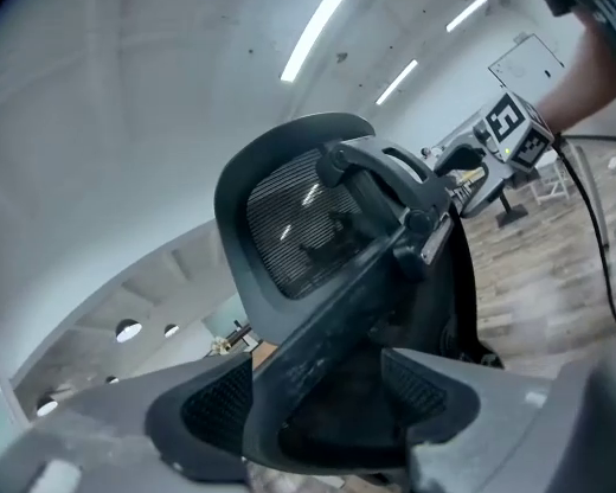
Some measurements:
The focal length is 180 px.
Give the depth of pixel (200, 372) relative to the camera. Answer in a sentence.
The depth of pixel (200, 372) is 0.064 metres.
Tell me how far it is between pixel (233, 373) and pixel (200, 372). Answer in a sentence.
The segment joining pixel (233, 373) and pixel (200, 372) has a length of 0.019 metres.
Please compute the straight-line distance between pixel (222, 376) and pixel (434, 372). Answer in a sentence.
Taking depth into account, pixel (222, 376) and pixel (434, 372) are 0.098 metres apart.
Give the depth of pixel (434, 372) relative to the camera. Answer in a sentence.
The distance between the lens and pixel (434, 372) is 0.058 metres.
